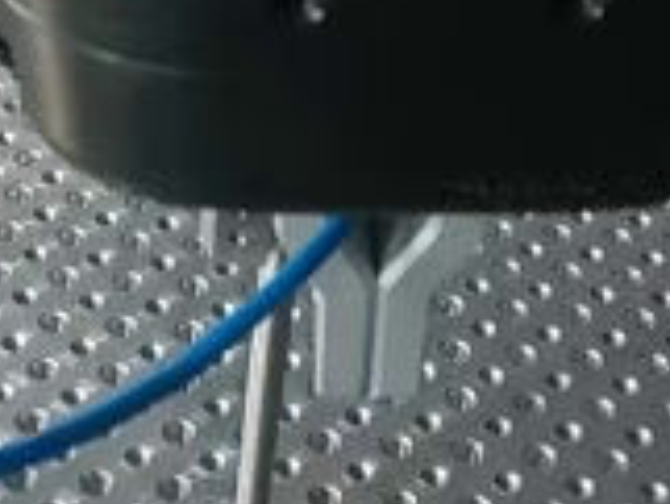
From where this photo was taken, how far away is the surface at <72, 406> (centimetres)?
35.0 cm.
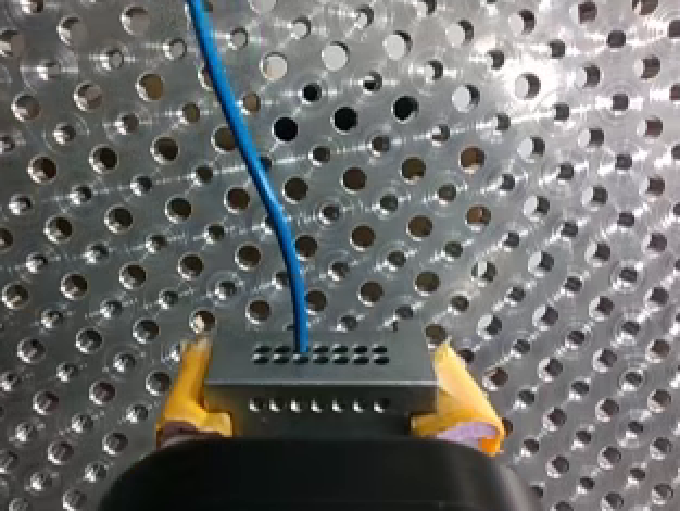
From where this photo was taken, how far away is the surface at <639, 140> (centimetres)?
22.7 cm.
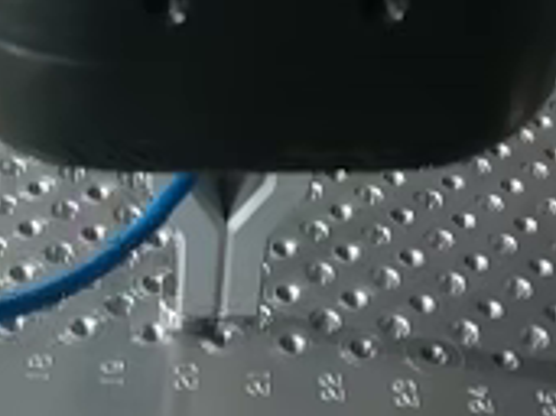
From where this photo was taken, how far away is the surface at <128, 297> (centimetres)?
28.5 cm.
